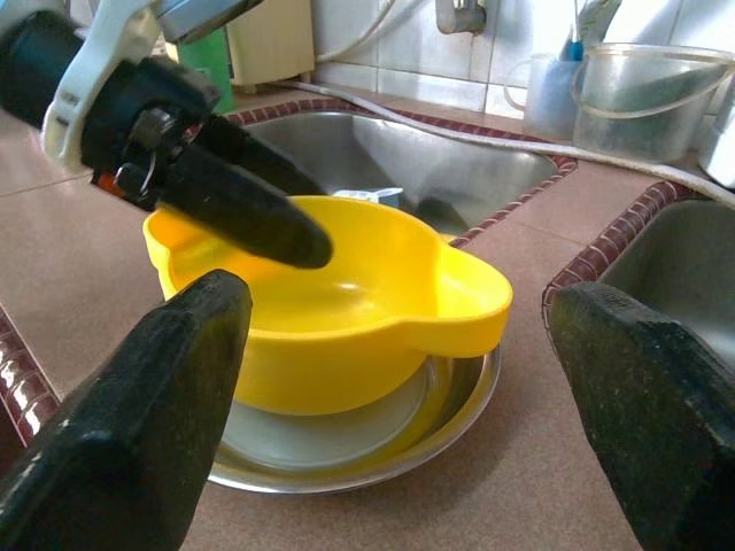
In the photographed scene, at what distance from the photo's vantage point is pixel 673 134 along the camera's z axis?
15.67 inches

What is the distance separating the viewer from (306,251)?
0.193m

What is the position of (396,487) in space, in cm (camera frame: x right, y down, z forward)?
(1.0, 7.8, 16.4)

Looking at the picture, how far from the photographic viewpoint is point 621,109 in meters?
0.407

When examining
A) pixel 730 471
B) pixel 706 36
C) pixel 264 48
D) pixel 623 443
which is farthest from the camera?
pixel 264 48

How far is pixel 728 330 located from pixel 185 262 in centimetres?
48.3

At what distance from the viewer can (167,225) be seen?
7.13 inches

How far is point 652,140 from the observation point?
0.404 meters

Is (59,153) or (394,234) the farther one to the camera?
(394,234)

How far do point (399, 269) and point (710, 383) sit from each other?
6.12 inches

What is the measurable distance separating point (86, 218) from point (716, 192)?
0.514 metres

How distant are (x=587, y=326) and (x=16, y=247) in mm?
375

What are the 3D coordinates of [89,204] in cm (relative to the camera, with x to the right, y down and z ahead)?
(-23.4, -5.3, 38.5)

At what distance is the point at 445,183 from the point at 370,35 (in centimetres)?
27.9

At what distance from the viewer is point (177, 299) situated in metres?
0.082

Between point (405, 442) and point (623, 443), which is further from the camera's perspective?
point (405, 442)

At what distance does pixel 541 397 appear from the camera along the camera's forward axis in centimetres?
19.8

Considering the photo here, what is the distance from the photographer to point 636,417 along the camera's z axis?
0.072 metres

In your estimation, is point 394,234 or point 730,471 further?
point 394,234

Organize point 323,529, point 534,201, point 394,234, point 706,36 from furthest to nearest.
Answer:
point 706,36 > point 534,201 > point 394,234 > point 323,529

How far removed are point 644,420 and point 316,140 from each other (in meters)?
0.661

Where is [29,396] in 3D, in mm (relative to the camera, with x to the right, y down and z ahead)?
(-150, 57, 203)

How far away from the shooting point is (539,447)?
0.177m
